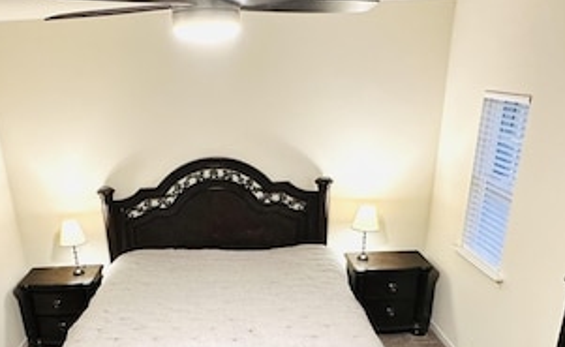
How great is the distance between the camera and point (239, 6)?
128 cm

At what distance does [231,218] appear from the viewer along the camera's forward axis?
3366 mm

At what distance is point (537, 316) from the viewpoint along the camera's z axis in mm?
2411

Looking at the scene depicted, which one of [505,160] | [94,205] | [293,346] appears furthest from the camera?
[94,205]

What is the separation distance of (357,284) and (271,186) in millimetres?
964

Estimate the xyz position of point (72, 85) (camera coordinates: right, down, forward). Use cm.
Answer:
(-152, -63, 305)

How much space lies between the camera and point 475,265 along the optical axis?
297 centimetres

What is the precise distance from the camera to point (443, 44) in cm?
329

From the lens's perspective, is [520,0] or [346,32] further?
[346,32]

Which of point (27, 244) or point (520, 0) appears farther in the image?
point (27, 244)

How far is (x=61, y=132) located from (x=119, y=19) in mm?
923

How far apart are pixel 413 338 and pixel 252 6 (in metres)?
2.99

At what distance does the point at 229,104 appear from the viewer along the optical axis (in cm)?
325

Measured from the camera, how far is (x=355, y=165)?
3468mm

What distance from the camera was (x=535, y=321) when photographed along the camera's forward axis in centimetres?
242

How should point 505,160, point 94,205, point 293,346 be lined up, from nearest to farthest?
1. point 293,346
2. point 505,160
3. point 94,205

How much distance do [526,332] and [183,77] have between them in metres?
2.66

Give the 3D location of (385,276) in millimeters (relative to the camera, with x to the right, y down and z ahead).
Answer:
(744, 772, 3312)

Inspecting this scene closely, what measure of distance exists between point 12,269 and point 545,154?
3.52 m

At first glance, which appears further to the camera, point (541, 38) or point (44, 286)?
point (44, 286)

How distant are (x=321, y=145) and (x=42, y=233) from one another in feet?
7.52

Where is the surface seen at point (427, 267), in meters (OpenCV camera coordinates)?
(1.05, 0.70, 3.35)

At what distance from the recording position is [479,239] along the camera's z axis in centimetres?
303
